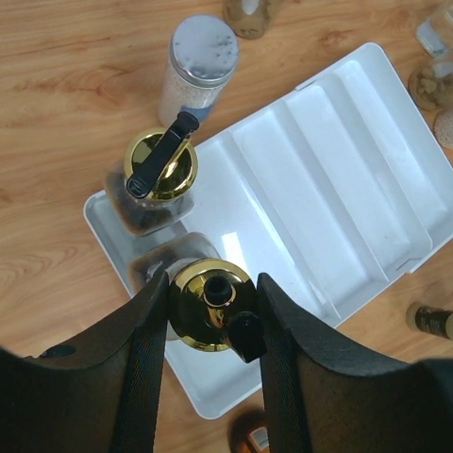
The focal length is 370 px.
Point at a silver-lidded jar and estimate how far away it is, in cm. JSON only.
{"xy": [204, 47], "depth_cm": 29.9}
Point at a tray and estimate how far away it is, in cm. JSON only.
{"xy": [329, 192], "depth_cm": 46.7}
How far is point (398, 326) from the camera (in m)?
0.497
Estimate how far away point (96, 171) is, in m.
0.418
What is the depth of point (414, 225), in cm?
48.6
